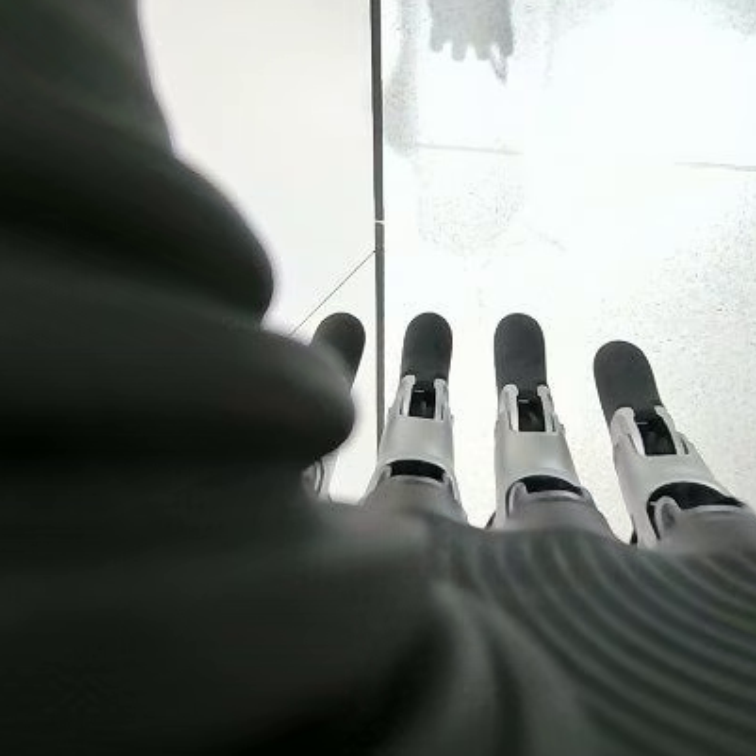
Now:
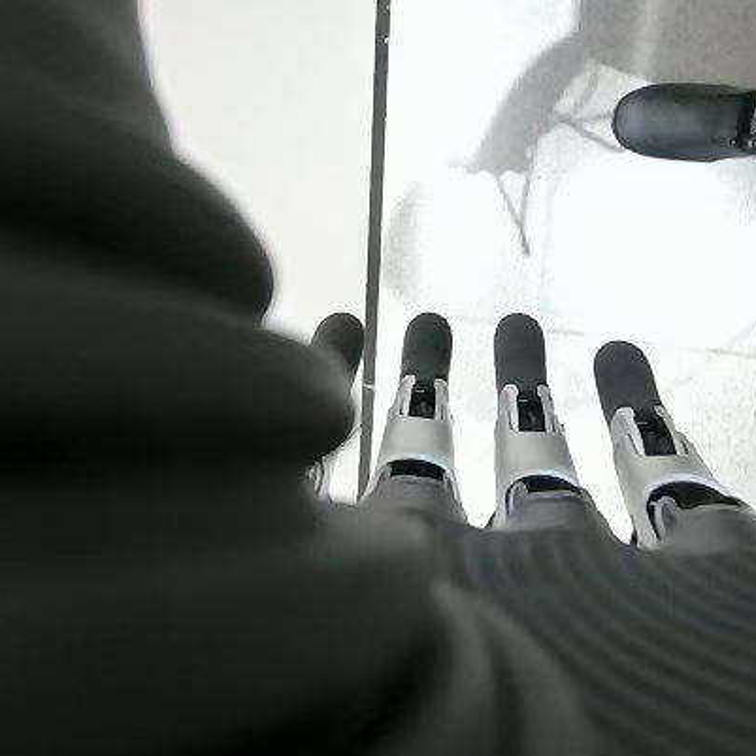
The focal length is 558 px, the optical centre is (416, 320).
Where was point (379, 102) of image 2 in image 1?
out of view
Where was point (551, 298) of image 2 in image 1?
[553, 123]
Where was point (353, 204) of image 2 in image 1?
[355, 28]
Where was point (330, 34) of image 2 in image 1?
out of view
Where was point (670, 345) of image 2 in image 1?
[665, 162]
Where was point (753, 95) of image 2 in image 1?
out of view
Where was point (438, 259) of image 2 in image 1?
[440, 89]
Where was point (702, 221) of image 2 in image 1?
[704, 31]
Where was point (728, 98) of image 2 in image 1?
out of view
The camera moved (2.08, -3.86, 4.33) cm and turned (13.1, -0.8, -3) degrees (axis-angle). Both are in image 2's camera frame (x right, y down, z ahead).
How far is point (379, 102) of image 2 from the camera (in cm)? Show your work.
In image 1: out of view, so can't triangulate
Depth by eye ≈ 55.9 cm
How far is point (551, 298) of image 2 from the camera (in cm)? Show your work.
In image 1: (553, 123)
Lens distortion: small
With the camera's turn undone = (553, 123) rotated by (-13.1, 0.8, 3) degrees = (561, 265)
Parallax in y = 265 - 298 = -33 px
Pixels from centre = 265 - 320 = -55 px
Depth = (focal length * move down - pixels from centre * move ahead) / parallax = (558 * (-3.86) - (-55) * 4.33) / (-33) = (-2153.88 - (-238.15)) / (-33) = -1915.73 / (-33) = 58.1 cm
